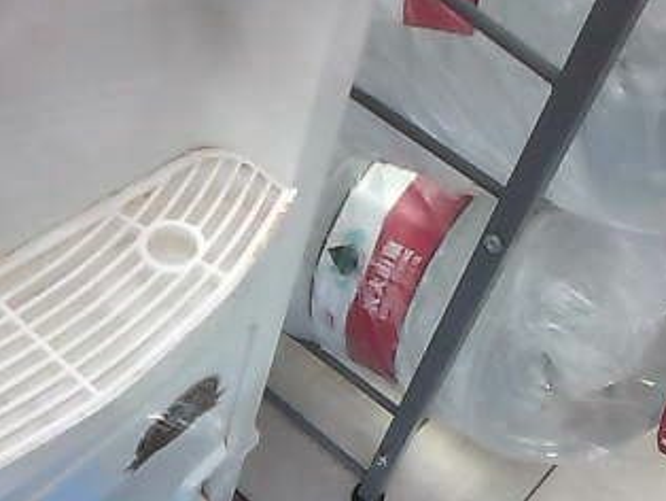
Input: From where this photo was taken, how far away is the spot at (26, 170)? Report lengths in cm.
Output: 32.9 centimeters
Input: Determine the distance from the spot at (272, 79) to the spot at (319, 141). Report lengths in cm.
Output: 4.3 centimeters
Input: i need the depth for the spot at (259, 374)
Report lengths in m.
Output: 0.549 meters
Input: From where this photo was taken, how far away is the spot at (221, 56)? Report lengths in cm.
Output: 36.1 centimeters
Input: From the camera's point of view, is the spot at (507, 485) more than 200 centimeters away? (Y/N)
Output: N
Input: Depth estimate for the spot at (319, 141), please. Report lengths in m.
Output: 0.399 meters
